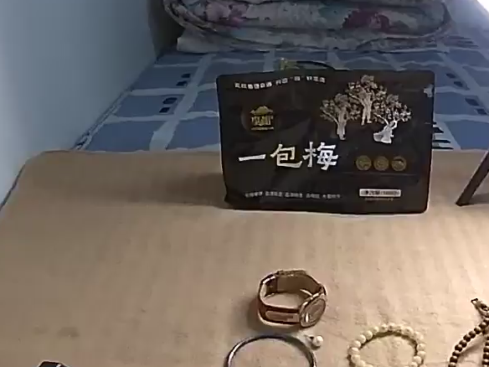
How far off is the black snack bag seen at x=307, y=139 from the tan blanket seen at x=116, y=267, in centimetres? A rough figure will do.
Answer:
about 25 cm
Can the hand, opened 9 cm, get around the black snack bag?
Answer:
no
What is the distance between the camera and the black snack bag, in centimetres? A rough figure will do.
Answer:
about 57 cm
Before I go further, how long is the black snack bag, in centimetres? A rough figure will do.
Answer:
about 23 cm
